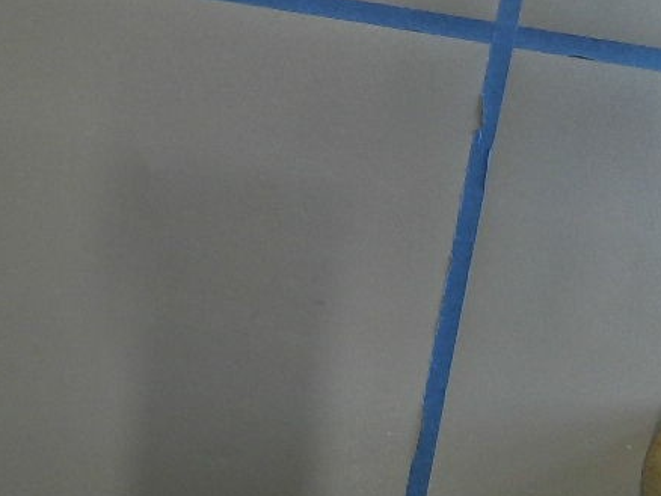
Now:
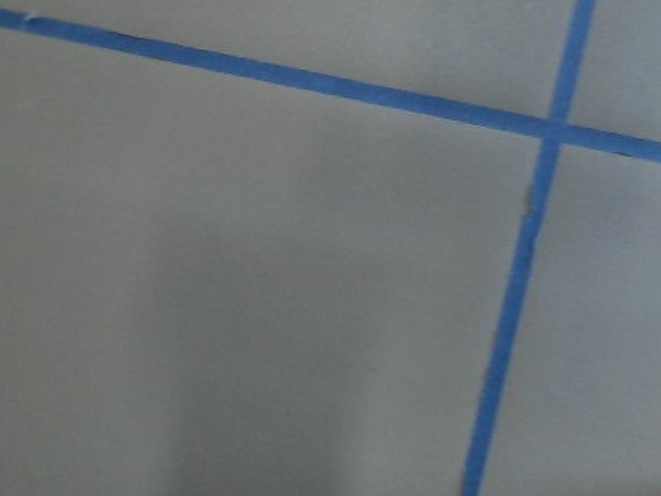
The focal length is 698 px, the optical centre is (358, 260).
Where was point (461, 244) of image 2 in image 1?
[408, 165]
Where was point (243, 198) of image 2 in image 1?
[170, 126]
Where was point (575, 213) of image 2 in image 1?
[531, 124]
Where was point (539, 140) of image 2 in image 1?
[488, 46]
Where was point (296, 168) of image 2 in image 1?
[225, 90]
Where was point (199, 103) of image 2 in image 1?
[114, 23]
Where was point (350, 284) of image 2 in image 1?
[292, 214]
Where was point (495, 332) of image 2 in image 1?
[449, 258]
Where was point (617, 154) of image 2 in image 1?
[575, 57]
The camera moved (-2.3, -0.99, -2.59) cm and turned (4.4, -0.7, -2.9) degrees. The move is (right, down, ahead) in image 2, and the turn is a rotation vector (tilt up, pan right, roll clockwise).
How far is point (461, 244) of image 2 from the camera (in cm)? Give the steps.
Match in image 1: (408, 165)
Lens distortion: small
Without the rotation = (408, 165) rotated by (-4.4, 0.7, 2.9) degrees = (420, 222)
Parallax in x = 420 - 461 = -41 px
Pixels from centre = 420 - 358 = 62 px
Depth = (focal length * move right - pixels from centre * move ahead) / parallax = (698 * (-2.3) - 62 * (-2.59)) / (-41) = (-1605.4 - (-160.58)) / (-41) = -1444.82 / (-41) = 35.2 cm
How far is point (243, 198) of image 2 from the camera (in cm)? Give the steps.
Match in image 1: (170, 126)
Lens distortion: small
Without the rotation = (170, 126) rotated by (-4.4, 0.7, 2.9) degrees = (187, 172)
Parallax in x = 187 - 243 = -56 px
Pixels from centre = 187 - 358 = -171 px
Depth = (focal length * move right - pixels from centre * move ahead) / parallax = (698 * (-2.3) - (-171) * (-2.59)) / (-56) = (-1605.4 - 442.89) / (-56) = -2048.29 / (-56) = 36.6 cm
